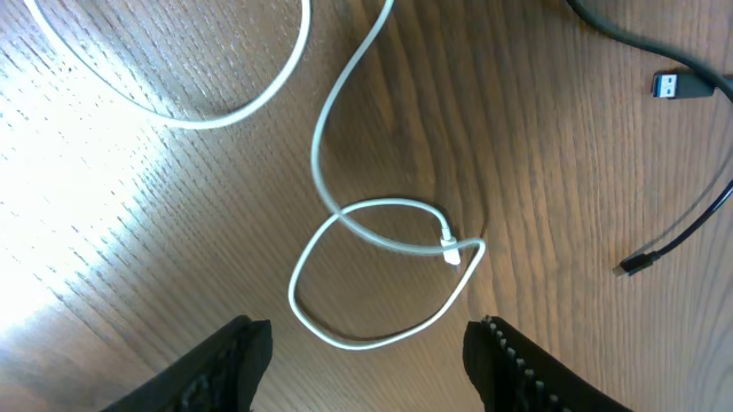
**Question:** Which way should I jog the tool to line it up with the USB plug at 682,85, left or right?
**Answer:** right

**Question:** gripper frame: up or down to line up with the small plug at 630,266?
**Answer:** down

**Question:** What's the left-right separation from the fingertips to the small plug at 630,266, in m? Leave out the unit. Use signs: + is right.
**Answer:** 0.197

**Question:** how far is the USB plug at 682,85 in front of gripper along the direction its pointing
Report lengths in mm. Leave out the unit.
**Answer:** 150

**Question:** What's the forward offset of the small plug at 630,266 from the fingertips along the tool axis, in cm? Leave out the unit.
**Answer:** 16.0

